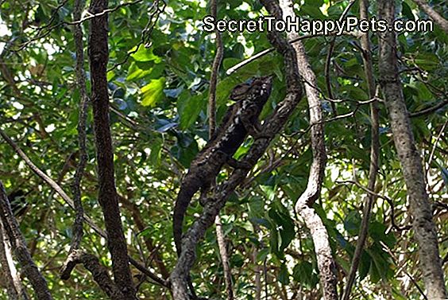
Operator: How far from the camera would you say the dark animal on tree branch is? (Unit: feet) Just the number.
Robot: 7.4
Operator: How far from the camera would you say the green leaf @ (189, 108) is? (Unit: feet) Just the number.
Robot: 8.5
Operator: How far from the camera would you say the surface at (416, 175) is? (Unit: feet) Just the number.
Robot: 6.0
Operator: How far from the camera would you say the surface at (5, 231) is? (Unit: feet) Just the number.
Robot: 6.4
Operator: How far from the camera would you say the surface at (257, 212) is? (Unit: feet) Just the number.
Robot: 8.8
